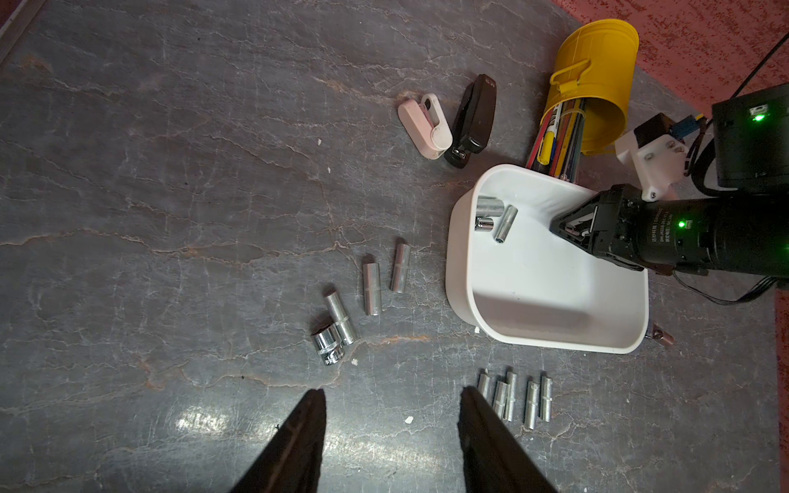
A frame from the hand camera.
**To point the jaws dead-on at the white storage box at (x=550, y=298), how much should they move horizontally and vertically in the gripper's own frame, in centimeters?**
You'd move 20.3 centimeters right and 13.0 centimeters down.

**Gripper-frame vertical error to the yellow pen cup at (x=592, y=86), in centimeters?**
The up/down offset of the yellow pen cup at (x=592, y=86) from the tool axis, in the gripper frame, is 9.7 centimeters up.

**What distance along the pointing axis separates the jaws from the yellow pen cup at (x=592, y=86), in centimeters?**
30.1 centimeters along the approach axis.

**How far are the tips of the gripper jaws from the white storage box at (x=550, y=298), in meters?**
It's 0.330 meters.

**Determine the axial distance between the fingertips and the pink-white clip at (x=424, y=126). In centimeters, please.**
Approx. 26.4 centimeters.

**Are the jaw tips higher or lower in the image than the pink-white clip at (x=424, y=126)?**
The jaw tips are lower in the image.

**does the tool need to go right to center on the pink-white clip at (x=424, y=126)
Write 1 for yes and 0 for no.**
1

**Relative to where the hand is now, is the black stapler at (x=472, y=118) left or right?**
Hmm, right.

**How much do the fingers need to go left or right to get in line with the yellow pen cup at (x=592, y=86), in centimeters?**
About 23.4 centimeters right.

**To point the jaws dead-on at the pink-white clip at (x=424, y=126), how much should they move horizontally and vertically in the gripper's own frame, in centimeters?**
It's 3.6 centimeters right and 5.9 centimeters up in the gripper's frame.

